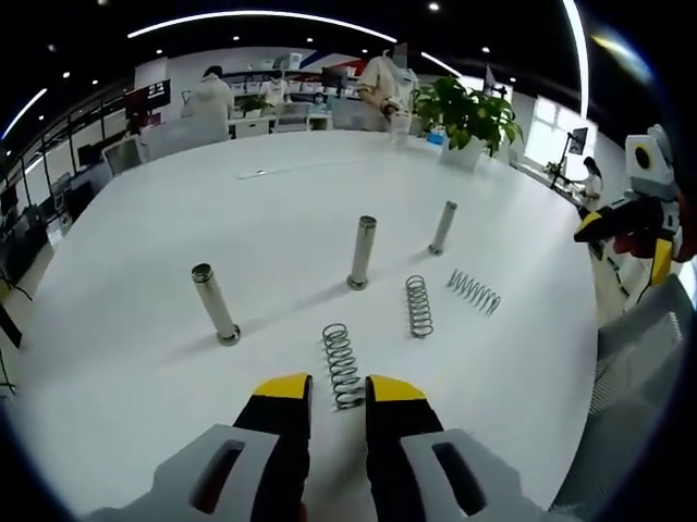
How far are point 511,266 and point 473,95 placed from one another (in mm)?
632

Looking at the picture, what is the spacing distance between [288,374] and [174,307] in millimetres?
110

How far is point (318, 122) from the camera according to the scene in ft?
8.74

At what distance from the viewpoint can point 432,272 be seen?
0.21 m

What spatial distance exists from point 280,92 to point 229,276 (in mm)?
4433

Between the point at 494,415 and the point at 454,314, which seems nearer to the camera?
the point at 494,415

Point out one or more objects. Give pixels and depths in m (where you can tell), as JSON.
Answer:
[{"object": "springs", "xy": [417, 305], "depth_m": 0.175}, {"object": "table", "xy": [131, 218]}]

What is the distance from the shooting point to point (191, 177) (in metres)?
0.39

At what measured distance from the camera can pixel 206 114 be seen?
0.83 meters

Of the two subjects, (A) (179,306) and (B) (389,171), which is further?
(B) (389,171)

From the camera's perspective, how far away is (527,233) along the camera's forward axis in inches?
12.67

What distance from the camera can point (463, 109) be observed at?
1.676 feet

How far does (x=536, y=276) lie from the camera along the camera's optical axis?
0.22m

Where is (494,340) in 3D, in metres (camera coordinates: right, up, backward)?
(0.121, -0.056, -0.149)

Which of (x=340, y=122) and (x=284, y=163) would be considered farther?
(x=340, y=122)

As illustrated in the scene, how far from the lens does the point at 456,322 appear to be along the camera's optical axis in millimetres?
163

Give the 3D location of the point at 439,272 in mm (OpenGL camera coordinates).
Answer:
(92, -1, -209)

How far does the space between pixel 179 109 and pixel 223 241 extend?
5516 mm
